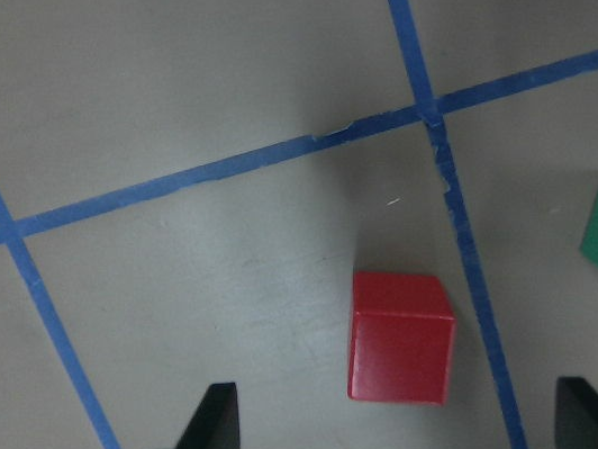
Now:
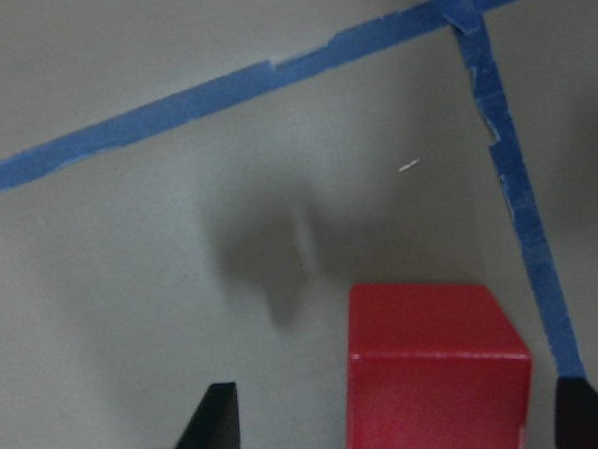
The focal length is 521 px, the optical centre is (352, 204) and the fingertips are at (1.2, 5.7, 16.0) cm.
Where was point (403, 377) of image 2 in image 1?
[382, 327]
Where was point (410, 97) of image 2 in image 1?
[396, 161]
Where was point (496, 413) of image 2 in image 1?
[433, 350]
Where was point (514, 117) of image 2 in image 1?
[459, 177]
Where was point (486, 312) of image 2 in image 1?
[434, 292]
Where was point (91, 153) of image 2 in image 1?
[198, 183]
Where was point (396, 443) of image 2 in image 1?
[375, 367]
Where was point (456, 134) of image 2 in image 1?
[424, 184]
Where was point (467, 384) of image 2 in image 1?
[418, 333]
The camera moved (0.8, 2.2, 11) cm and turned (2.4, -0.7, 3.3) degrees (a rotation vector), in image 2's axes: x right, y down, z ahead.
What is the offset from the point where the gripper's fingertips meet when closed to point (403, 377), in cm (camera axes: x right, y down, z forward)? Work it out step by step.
In image 1: (382, 327)
Lens distortion: small
Corrected for the turn = (382, 327) rotated by (-2.4, 0.7, -3.3) degrees = (396, 348)
Disparity in y = 348 - 377 = -29 px
Pixels from centre = 348 - 204 = 144 px
Depth = (focal length × move down - pixels from centre × move ahead) / disparity = (521 × 2.2 - 144 × 11) / (-29) = (1146.2 - 1584) / (-29) = -437.8 / (-29) = 15.1 cm
Right of the camera = (x - centre x) × depth / focal length = (403 - 352) × 15.1 / 521 = 1.5 cm
Down from the camera = (y - centre y) × depth / focal length = (377 - 204) × 15.1 / 521 = 5.0 cm
From the fingertips = (right, down, depth) - fingertips = (1.5, 5.0, 15.1) - (1.2, 5.7, 16.0) = (0.3, -0.7, -0.9) cm
Between the fingers? yes
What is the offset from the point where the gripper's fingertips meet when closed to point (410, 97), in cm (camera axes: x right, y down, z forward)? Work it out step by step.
In image 1: (396, 161)
Lens distortion: small
Corrected for the turn = (396, 161) rotated by (-2.4, 0.7, -3.3) degrees = (400, 180)
Disparity in y = 180 - 97 = 83 px
Pixels from centre = 180 - 204 = -24 px
Depth = (focal length × move down - pixels from centre × move ahead) / disparity = (521 × 2.2 - (-24) × 11) / 83 = (1146.2 - (-264)) / 83 = 1410.2 / 83 = 17.0 cm
Right of the camera = (x - centre x) × depth / focal length = (410 - 352) × 17.0 / 521 = 1.9 cm
Down from the camera = (y - centre y) × depth / focal length = (97 - 204) × 17.0 / 521 = -3.5 cm
From the fingertips = (right, down, depth) - fingertips = (1.9, -3.5, 17.0) - (1.2, 5.7, 16.0) = (0.7, -9.2, 1.0) cm
Between the fingers? no
